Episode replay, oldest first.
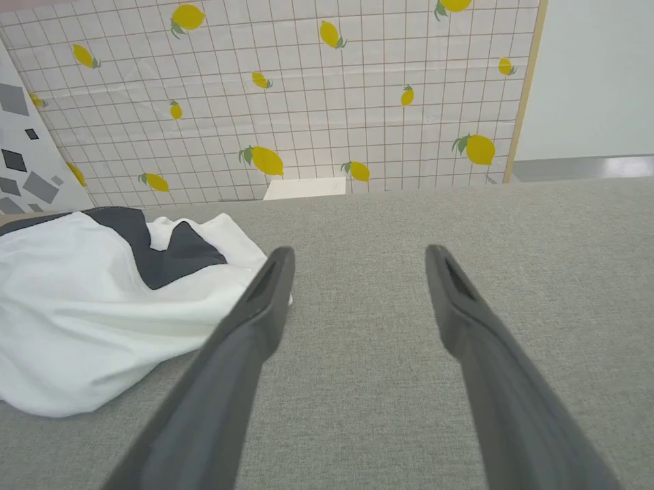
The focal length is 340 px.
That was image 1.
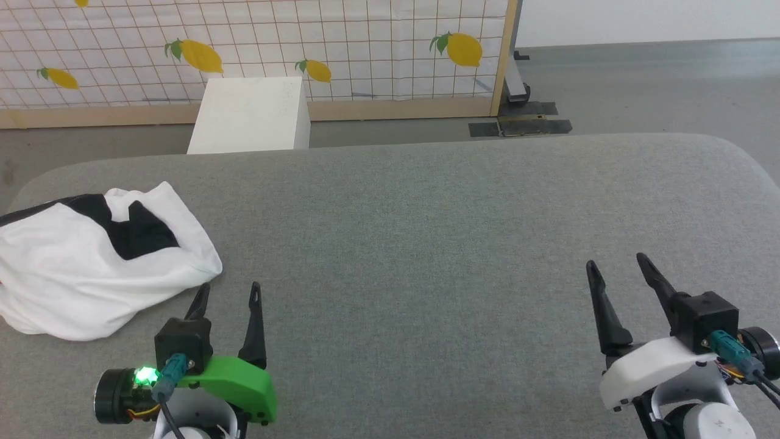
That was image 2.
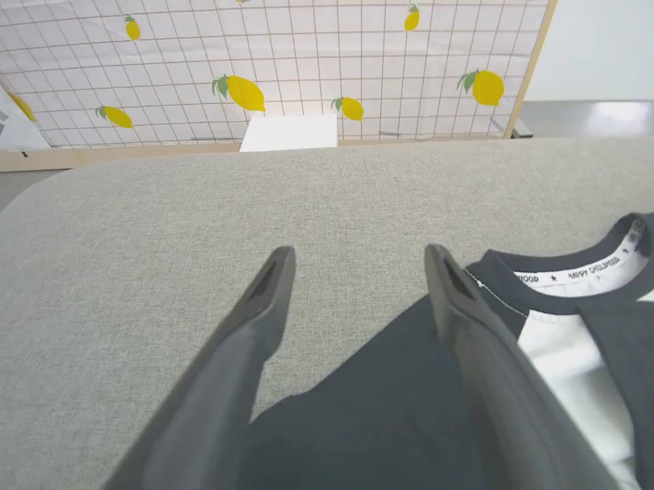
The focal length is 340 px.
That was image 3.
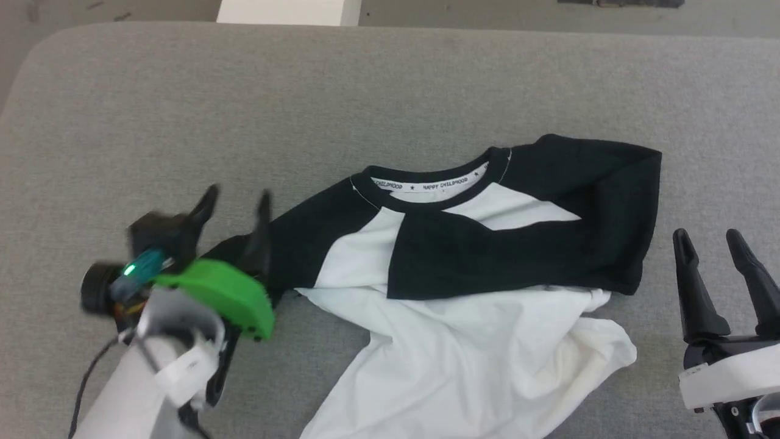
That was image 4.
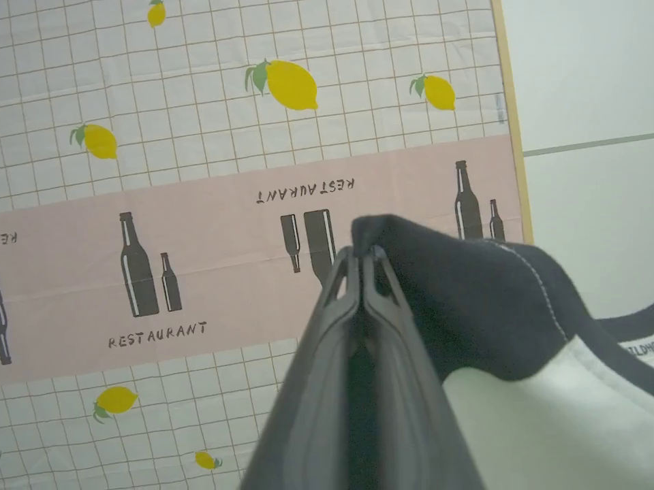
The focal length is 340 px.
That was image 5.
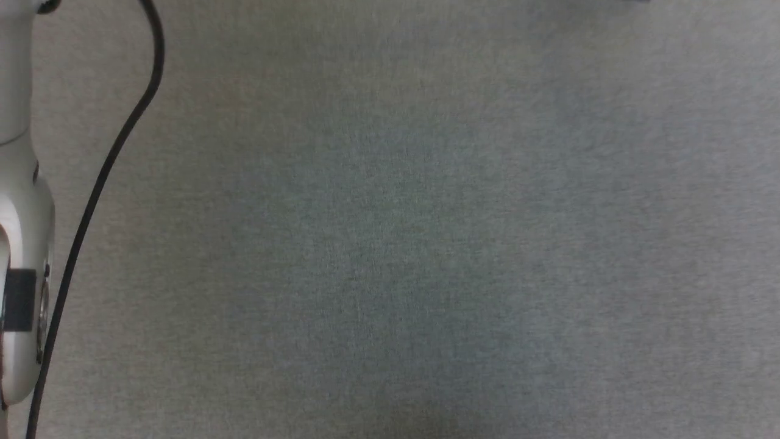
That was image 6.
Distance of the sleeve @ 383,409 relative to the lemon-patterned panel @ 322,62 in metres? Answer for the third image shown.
0.758
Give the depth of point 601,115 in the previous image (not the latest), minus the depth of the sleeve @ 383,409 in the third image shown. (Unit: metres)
0.572
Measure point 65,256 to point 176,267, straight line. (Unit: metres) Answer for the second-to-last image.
0.190
